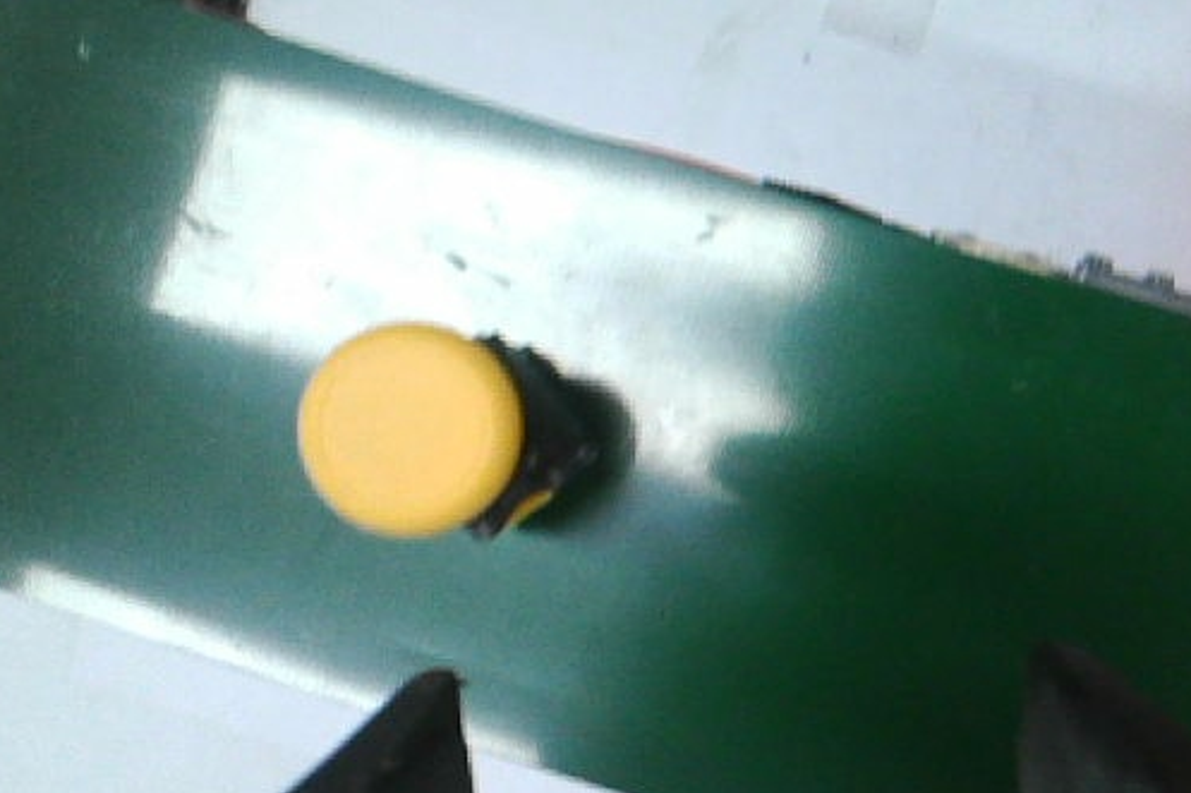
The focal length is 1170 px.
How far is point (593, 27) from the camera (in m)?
0.339
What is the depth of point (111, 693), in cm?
34.2
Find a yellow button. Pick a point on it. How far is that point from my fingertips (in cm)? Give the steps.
Where the fingertips would meet: at (755, 749), depth ≈ 11.7 cm
Yellow button: at (413, 408), depth ≈ 21.6 cm
Forward = object depth − fingertip depth = 21.6 − 11.7 = 9.9 cm
Right of the fingertips ≈ -6.2 cm
Down from the fingertips ≈ -3.6 cm
Total distance = √(forward² + right² + down²) = √(9.9² + (-6.2)² + (-3.6)²) = 12.2 cm
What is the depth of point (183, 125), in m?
0.272
